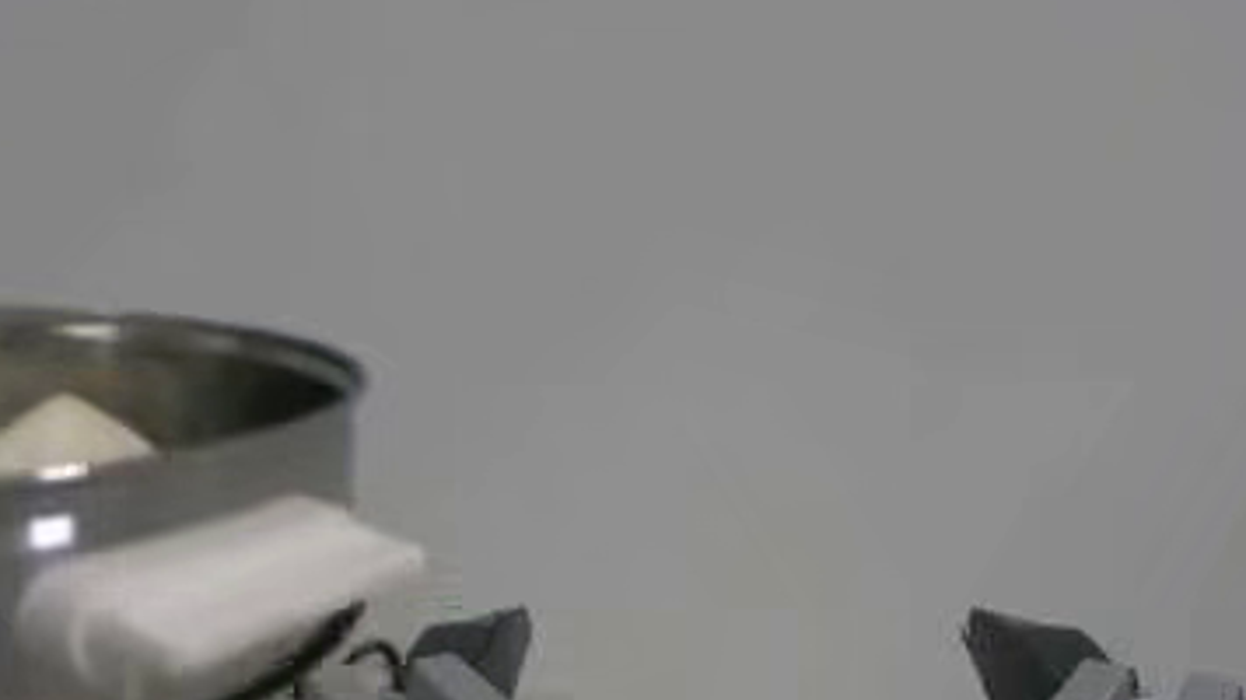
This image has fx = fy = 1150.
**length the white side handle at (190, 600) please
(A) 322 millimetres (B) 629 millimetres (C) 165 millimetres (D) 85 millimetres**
D

